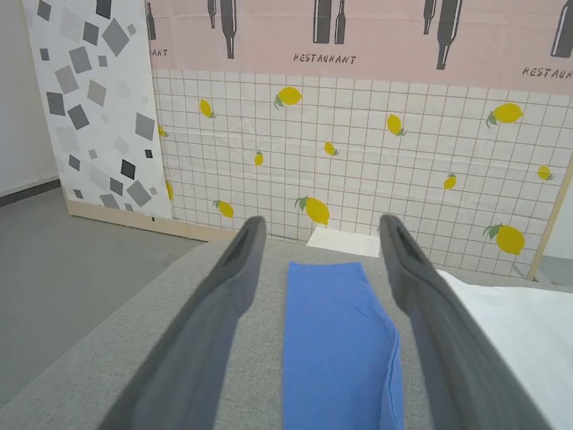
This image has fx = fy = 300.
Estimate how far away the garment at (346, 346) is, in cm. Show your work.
Real size ≈ 11.3 cm
Opposite edges: (283, 346), (399, 346)
Size in the image = 399 − 283 = 116 px
Depth = focal length × real size / size in the image = 300 × 11.3 / 116 = 29.2 cm
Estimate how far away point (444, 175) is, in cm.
86.0
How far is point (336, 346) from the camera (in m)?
0.29
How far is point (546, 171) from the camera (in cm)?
78.4
